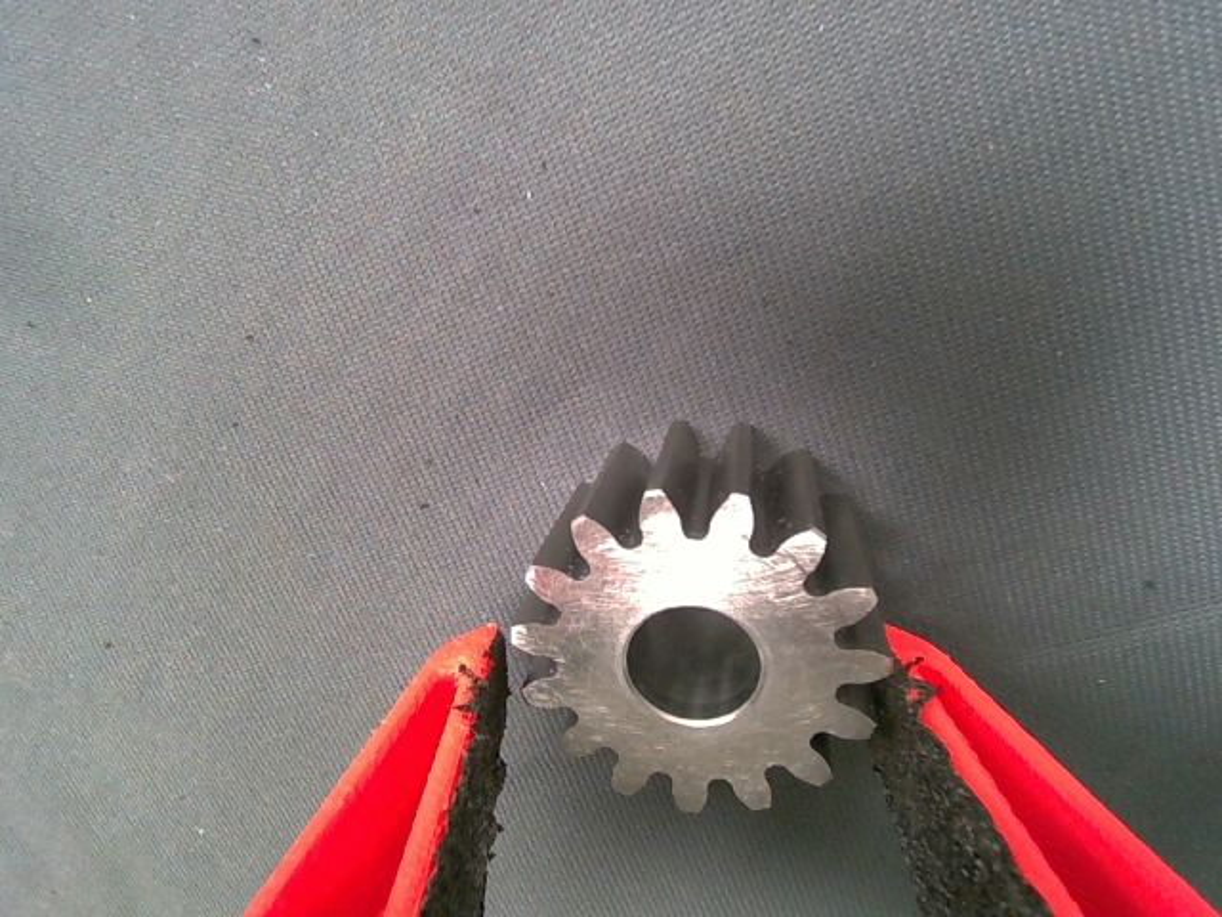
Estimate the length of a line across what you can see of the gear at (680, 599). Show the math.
Real span ≈ 4.7 cm
Edge pixels: (617, 449), (767, 804)
Span in pixels = √((767 - 617)² + (804 - 449)²) = 385 px
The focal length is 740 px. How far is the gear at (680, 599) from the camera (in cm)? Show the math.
Distance from the camera = focal length × real span / span in pixels = 740 × 4.7 / 385 = 9.0 cm
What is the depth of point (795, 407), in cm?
9.4
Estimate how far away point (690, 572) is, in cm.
7.8
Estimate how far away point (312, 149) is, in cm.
9.1
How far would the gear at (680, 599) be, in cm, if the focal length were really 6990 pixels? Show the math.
Distance from the camera = focal length × real span / span in pixels = 6990 × 4.7 / 385 = 85.3 cm
